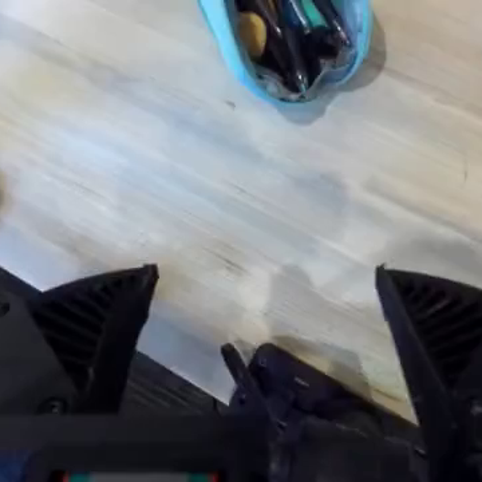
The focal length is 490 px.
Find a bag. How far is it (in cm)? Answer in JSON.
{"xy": [244, 60], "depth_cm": 33.3}
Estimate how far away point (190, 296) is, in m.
0.441
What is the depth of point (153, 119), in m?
0.442
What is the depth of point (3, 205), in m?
0.478
